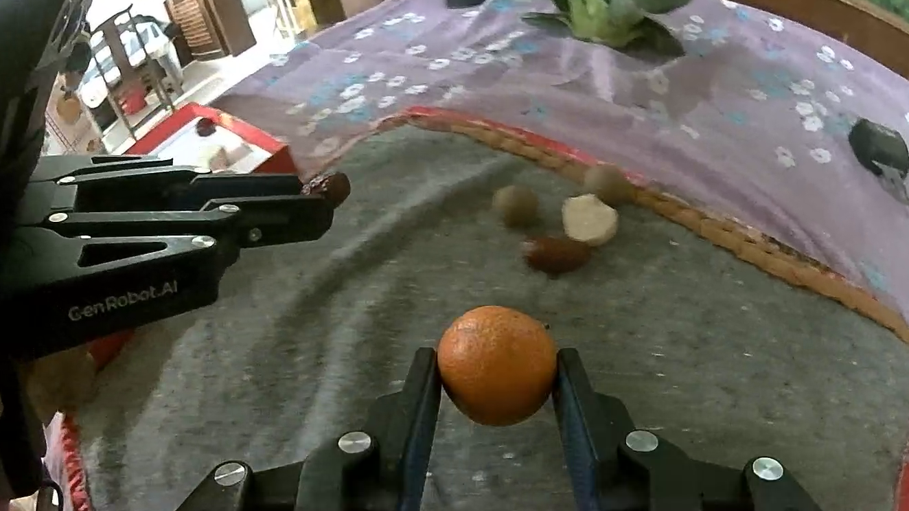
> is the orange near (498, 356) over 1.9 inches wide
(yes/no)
no
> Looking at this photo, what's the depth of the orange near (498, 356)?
10.3 centimetres
